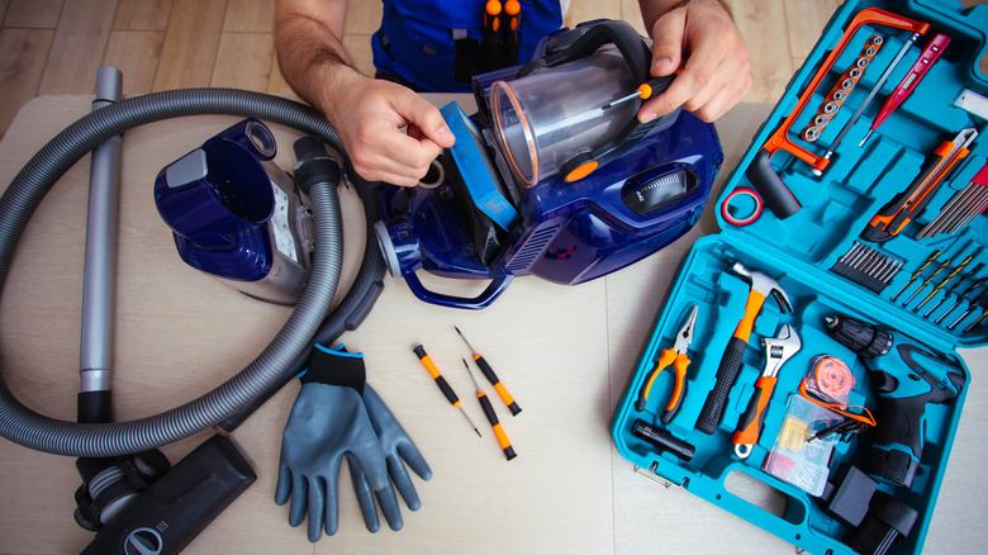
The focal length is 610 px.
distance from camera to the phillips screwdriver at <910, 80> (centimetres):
73.2
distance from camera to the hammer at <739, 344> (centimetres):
79.6
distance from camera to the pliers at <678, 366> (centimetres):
78.7
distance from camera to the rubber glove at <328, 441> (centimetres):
76.5
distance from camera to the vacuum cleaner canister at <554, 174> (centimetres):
65.1
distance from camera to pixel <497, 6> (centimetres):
83.8
